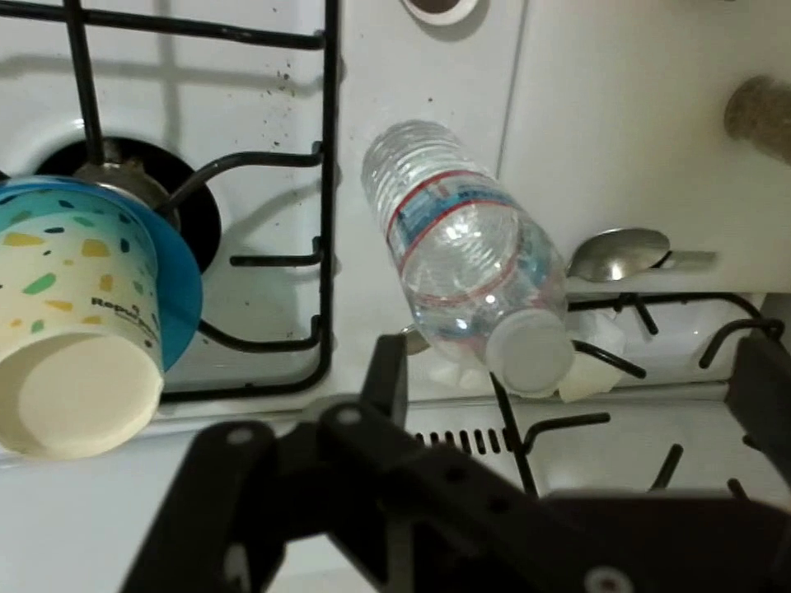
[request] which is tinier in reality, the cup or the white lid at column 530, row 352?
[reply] The white lid
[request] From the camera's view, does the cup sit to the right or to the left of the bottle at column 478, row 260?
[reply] Left
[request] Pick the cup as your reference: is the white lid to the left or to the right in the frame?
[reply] Right
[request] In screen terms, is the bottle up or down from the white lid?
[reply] Up
